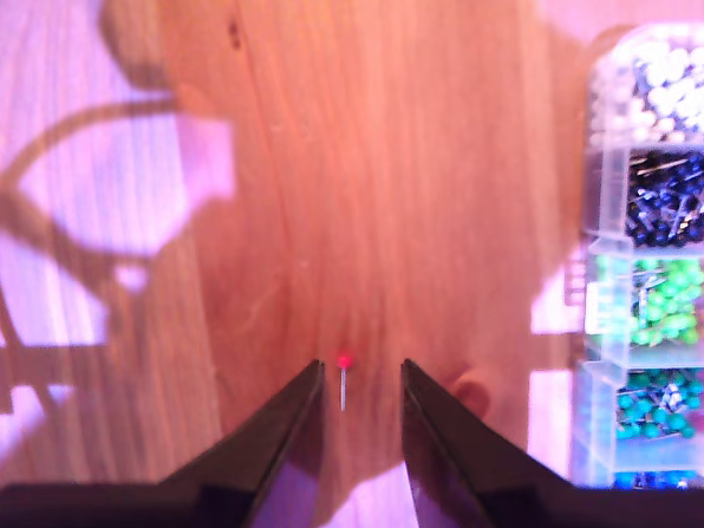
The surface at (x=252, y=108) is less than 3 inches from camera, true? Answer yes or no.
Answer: No
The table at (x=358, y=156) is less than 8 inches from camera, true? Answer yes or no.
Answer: Yes
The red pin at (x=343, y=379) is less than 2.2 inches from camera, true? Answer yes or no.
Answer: No
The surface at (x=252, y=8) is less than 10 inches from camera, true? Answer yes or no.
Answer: Yes
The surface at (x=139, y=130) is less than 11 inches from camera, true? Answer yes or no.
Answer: Yes
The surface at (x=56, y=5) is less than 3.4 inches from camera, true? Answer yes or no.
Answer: No
